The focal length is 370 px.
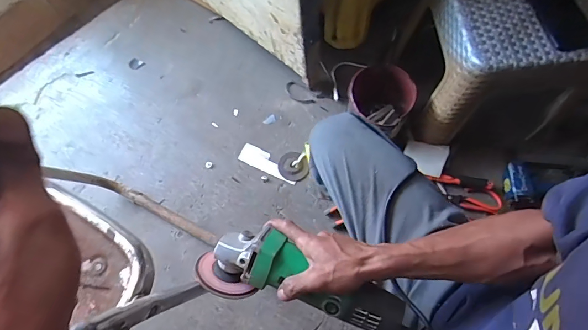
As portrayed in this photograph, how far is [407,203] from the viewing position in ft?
1.86

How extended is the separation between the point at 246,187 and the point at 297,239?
407mm

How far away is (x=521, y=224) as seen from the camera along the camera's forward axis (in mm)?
424

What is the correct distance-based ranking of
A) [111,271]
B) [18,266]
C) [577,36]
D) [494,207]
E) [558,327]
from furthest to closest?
[494,207] > [577,36] > [111,271] > [558,327] > [18,266]

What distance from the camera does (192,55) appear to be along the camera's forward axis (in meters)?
1.01

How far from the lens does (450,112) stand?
750mm

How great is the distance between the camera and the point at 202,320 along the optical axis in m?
0.76

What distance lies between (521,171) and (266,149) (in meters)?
0.58

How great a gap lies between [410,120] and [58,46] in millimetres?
980

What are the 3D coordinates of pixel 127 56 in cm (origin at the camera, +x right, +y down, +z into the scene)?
(-46.1, -30.0, 102.1)

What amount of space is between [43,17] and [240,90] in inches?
29.46

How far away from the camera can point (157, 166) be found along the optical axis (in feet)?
2.94

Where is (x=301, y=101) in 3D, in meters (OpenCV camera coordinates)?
(0.019, -0.165, 0.952)

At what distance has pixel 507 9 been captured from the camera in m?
0.68

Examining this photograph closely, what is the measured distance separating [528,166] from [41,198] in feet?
3.08

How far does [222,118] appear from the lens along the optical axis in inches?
37.04

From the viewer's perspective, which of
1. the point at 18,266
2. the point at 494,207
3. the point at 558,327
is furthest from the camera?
the point at 494,207

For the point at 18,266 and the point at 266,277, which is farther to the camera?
the point at 266,277

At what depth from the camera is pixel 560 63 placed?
0.63 m

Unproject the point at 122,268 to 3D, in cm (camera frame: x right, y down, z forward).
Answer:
(-18.8, 11.3, 40.4)

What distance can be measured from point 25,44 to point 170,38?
0.53m

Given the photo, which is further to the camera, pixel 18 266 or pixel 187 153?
pixel 187 153

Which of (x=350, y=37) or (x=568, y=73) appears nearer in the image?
(x=568, y=73)
